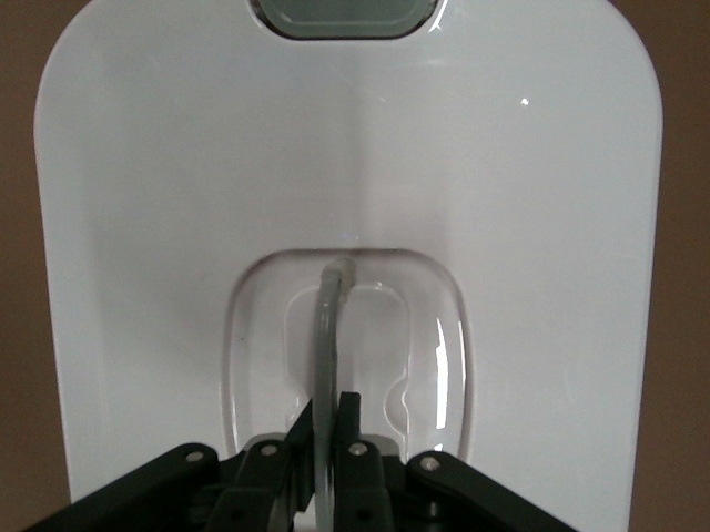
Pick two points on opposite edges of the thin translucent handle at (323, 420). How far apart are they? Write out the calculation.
Actual size ≈ 8.5 cm
Edges: (316, 508), (337, 259)
Size in pixels = sqrt((337 - 316)^2 + (508 - 259)^2) = 250 px
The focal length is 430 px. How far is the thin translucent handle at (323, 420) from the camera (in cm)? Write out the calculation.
Depth = focal length * actual size / size in pixels = 430 * 8.5 / 250 = 14.6 cm
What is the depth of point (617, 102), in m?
0.157
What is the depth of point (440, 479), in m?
0.103
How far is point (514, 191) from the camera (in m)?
0.163
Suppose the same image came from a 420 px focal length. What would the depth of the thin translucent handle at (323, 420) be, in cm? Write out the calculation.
Depth = focal length * actual size / size in pixels = 420 * 8.5 / 250 = 14.3 cm
